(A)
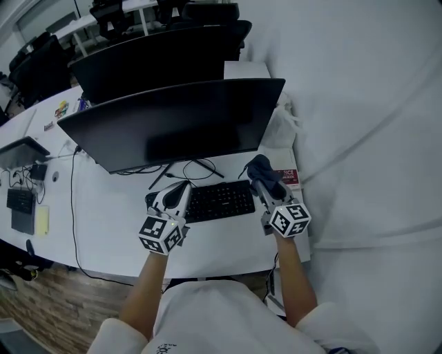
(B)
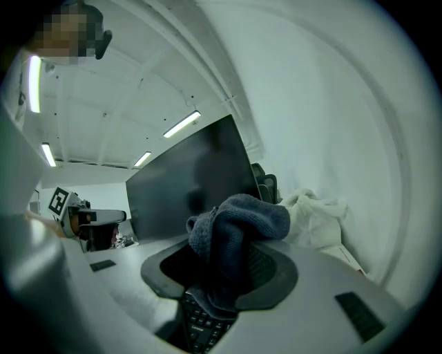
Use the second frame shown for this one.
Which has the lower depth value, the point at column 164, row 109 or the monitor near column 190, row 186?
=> Closer: the monitor near column 190, row 186
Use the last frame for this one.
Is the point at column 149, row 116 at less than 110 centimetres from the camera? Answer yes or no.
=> No
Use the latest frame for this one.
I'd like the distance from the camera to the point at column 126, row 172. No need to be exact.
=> I'd estimate 393 centimetres.
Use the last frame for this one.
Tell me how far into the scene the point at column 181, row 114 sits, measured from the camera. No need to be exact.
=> It's about 264 centimetres away.
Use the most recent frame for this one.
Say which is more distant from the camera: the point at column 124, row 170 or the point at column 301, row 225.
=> The point at column 124, row 170 is the farther one.
